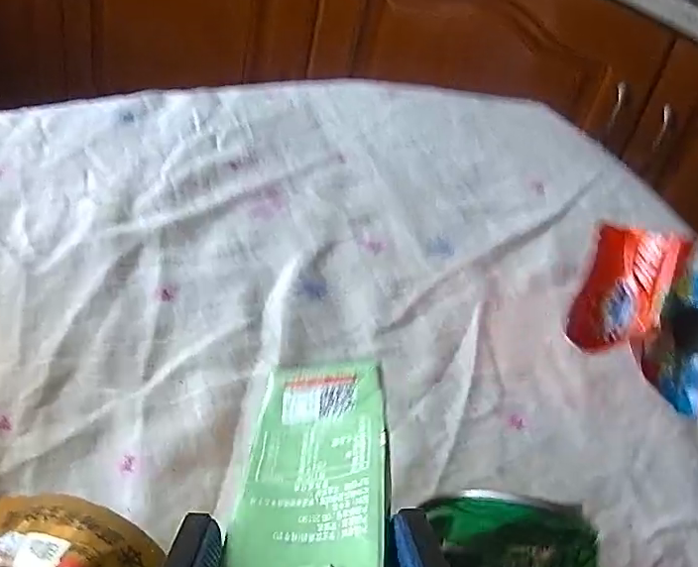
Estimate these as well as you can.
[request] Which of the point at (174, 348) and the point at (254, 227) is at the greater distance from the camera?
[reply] The point at (254, 227)
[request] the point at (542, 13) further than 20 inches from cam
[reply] Yes
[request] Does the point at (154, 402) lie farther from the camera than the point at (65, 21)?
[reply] No
